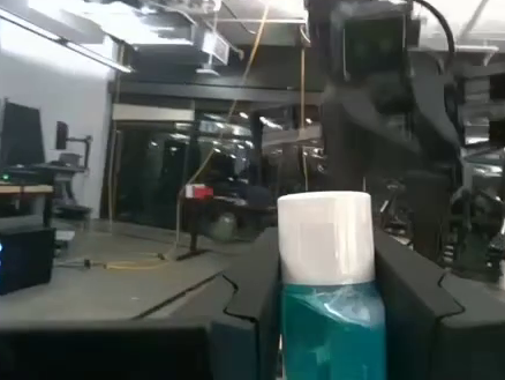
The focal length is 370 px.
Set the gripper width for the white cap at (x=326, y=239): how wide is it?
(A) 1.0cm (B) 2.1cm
(B) 2.1cm
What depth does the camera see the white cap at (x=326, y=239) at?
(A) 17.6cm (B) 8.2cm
(B) 8.2cm
